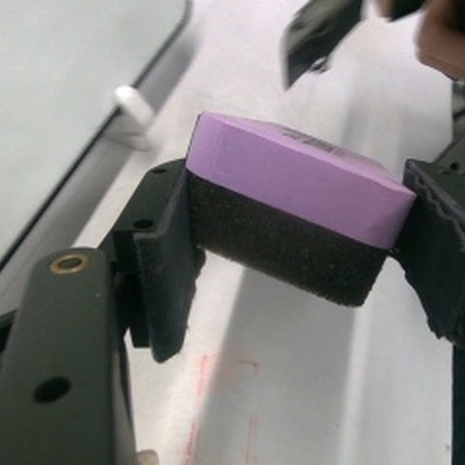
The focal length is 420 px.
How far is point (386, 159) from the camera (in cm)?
27.4
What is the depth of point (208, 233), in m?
0.107
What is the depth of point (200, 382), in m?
0.172
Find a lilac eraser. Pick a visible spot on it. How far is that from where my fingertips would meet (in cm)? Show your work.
Where the fingertips would meet: at (289, 214), depth ≈ 10.8 cm
Lilac eraser: at (283, 169), depth ≈ 9.6 cm
Ahead = object depth - fingertip depth = 9.6 - 10.8 = -1.2 cm
Right of the fingertips ≈ -0.2 cm
Down from the fingertips ≈ -1.0 cm
Total distance = sqrt(ahead^2 + right^2 + down^2) = sqrt((-1.2)^2 + (-0.2)^2 + (-1.0)^2) = 1.6 cm
